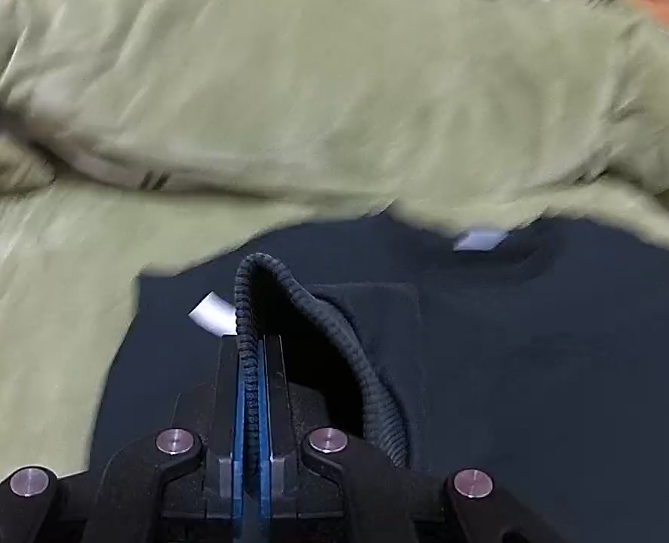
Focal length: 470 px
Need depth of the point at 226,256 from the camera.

Depth: 393 millimetres.

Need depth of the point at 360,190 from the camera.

Depth: 441 millimetres.

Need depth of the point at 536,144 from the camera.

Depth: 427 millimetres.

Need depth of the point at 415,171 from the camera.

Depth: 439 millimetres.

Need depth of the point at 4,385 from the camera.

Depth: 307 millimetres.

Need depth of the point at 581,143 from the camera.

Depth: 417 millimetres.

